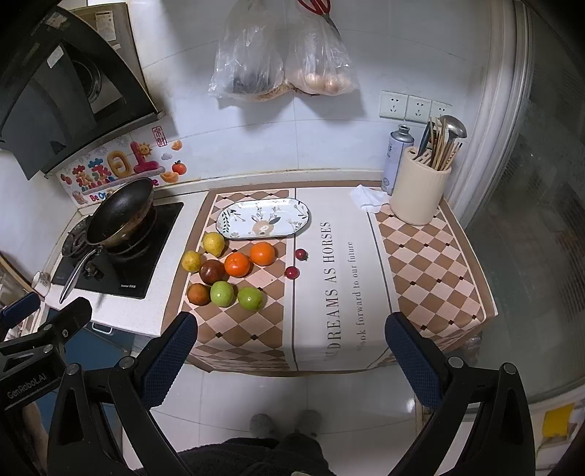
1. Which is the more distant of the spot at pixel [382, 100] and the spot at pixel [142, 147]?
The spot at pixel [142, 147].
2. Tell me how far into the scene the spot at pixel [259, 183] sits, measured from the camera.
31 in.
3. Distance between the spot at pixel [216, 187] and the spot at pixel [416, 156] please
27 in.
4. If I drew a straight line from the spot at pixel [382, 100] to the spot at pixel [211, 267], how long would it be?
26 in.
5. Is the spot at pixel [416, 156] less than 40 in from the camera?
Yes.
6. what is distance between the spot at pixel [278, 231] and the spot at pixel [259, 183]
10 in.
